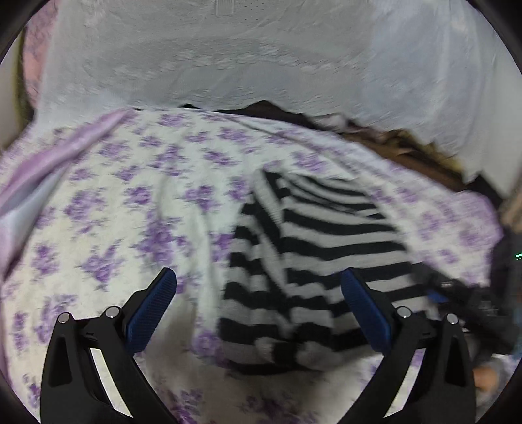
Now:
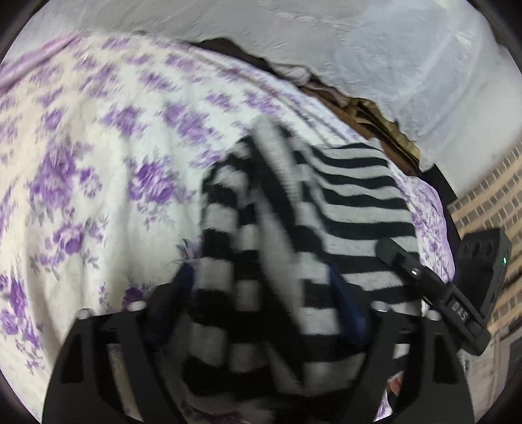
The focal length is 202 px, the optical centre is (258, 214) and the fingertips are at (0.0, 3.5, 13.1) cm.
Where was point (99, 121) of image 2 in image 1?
[181, 197]
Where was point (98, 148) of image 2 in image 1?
[186, 219]
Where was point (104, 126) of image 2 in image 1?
[186, 200]
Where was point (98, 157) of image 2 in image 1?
[187, 227]
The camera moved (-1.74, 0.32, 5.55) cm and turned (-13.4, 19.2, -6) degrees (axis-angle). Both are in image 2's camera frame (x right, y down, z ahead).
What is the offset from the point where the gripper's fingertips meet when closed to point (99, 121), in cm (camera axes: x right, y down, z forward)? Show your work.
Match in image 1: (181, 197)
Lens distortion: too large to triangulate
Depth by eye: about 12.3 cm
Right of the camera: about -14.4 cm
Down from the camera: about -8.4 cm
From the fingertips = (right, down, depth) - fingertips = (-14.4, -8.4, 12.3) - (0.0, 3.5, 13.1) = (-14.4, -11.9, -0.8) cm
Is that point where the fingertips would close? no
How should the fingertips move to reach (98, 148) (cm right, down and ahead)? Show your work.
Match in image 1: (186, 219)
Lens distortion: too large to triangulate
Depth by eye: about 11.4 cm
Right of the camera: about -12.6 cm
Down from the camera: about -5.2 cm
From the fingertips = (right, down, depth) - fingertips = (-12.6, -5.2, 11.4) - (0.0, 3.5, 13.1) = (-12.6, -8.7, -1.7) cm
Is that point where the fingertips would close? no
